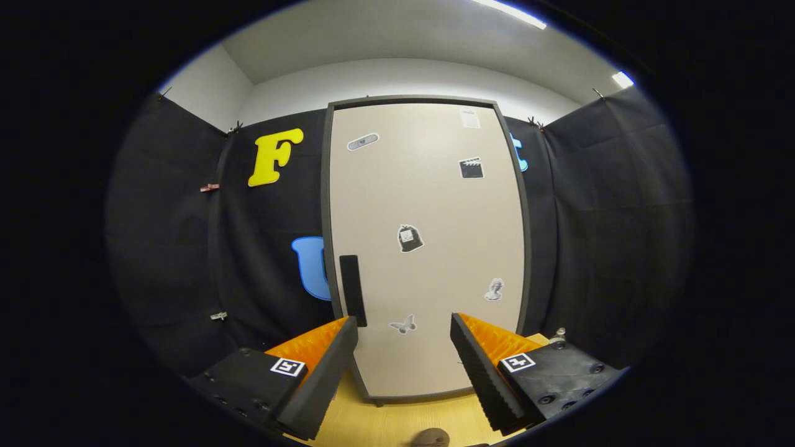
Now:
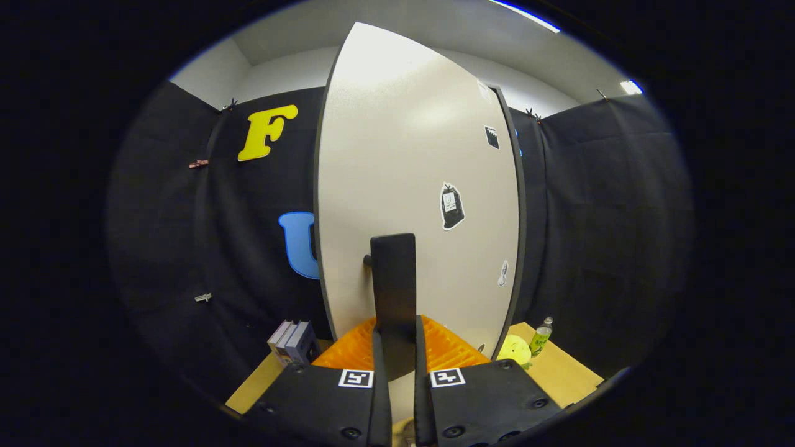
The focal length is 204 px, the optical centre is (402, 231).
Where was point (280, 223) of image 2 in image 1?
[293, 247]
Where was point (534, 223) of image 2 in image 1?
[542, 234]
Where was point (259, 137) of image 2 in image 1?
[268, 162]
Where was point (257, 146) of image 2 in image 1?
[266, 172]
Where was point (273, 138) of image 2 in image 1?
[281, 163]
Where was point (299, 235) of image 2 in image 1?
[312, 259]
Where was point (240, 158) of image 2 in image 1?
[250, 183]
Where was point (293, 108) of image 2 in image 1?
[298, 132]
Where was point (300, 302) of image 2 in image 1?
[315, 322]
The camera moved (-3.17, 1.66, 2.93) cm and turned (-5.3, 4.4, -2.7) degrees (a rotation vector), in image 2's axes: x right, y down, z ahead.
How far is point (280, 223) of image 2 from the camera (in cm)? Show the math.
In image 1: (293, 247)
Lens distortion: too large to triangulate
Estimated depth ≈ 65.7 cm
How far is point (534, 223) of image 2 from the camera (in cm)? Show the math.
In image 1: (542, 234)
Lens distortion: too large to triangulate
Estimated depth ≈ 90.9 cm
